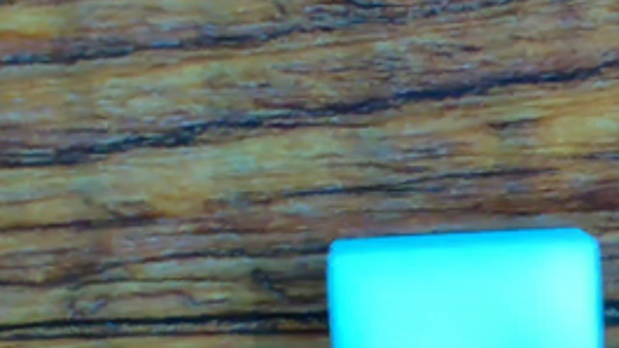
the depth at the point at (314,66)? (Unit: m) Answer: The point at (314,66) sits about 0.295 meters away.
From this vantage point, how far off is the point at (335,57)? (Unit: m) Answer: 0.295 meters or so.
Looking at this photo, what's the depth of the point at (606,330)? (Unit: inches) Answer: Estimated at 11.5 inches.
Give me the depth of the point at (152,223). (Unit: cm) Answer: About 30.0 centimeters from the camera.
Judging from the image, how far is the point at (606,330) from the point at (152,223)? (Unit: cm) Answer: ~13.0 centimeters
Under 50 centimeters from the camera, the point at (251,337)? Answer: Yes.
